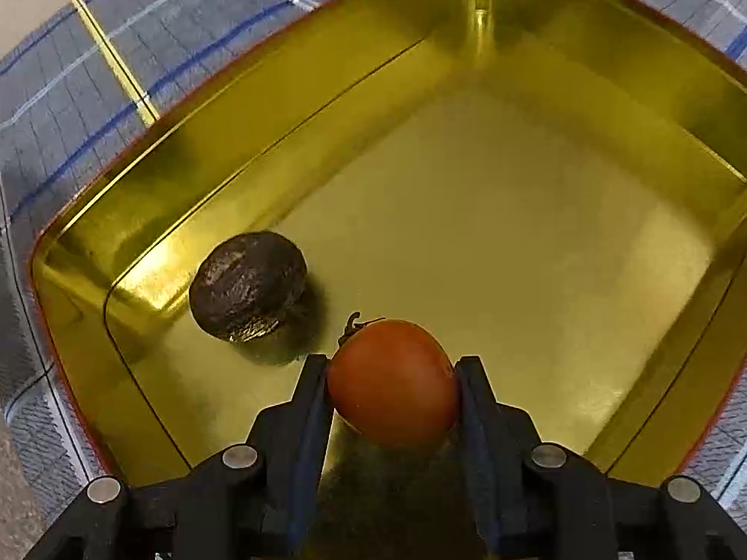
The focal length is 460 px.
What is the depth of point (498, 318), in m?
0.147
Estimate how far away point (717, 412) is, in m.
0.081
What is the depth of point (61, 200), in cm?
19.4
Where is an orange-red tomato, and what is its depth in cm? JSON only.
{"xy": [392, 383], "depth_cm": 9.8}
